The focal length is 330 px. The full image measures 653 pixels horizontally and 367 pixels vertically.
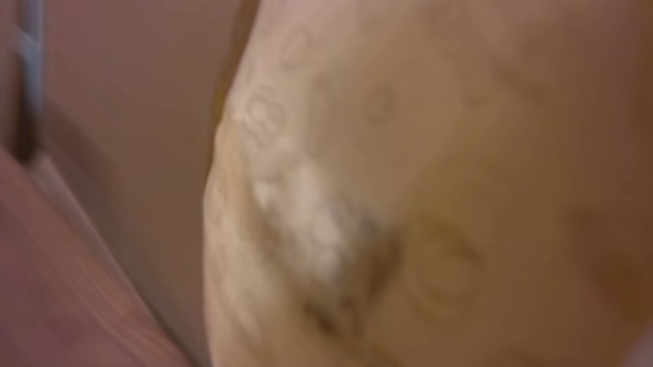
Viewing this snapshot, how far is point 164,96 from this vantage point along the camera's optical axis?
32.2cm

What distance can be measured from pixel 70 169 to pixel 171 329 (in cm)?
29.2

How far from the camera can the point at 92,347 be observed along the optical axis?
339 millimetres

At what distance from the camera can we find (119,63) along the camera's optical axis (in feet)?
1.194

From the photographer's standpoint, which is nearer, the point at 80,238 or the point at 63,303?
the point at 63,303

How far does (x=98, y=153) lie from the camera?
423 mm

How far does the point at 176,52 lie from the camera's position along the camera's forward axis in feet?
0.992

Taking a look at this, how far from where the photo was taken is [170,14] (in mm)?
298

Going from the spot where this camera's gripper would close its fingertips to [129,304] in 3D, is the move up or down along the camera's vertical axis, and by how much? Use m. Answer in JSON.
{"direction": "down", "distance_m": 0.112}

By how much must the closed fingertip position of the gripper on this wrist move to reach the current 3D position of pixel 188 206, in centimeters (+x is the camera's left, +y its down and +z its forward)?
(13.5, -1.1, 23.6)

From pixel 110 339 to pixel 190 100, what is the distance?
27.2 centimetres

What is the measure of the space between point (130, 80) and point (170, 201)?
0.140 meters

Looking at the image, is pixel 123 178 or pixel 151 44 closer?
pixel 151 44

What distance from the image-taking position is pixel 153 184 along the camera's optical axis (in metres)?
0.357

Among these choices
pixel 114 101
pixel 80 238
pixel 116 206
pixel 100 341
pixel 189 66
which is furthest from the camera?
pixel 80 238

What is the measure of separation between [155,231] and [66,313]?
126 millimetres

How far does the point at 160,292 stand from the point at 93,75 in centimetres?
27.9

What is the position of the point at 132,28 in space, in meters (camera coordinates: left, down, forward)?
(0.199, -0.160, 0.341)

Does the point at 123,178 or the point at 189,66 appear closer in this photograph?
the point at 189,66

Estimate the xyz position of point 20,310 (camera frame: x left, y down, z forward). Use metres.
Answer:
(0.314, 0.133, 0.341)

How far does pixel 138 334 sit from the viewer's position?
0.368 m

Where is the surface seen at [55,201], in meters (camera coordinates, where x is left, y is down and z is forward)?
(0.393, 0.028, 0.481)

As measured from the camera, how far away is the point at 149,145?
0.350m

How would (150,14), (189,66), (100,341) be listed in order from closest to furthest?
(189,66), (150,14), (100,341)

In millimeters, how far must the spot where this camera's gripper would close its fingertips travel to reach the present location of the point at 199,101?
253

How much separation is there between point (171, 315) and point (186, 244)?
101mm
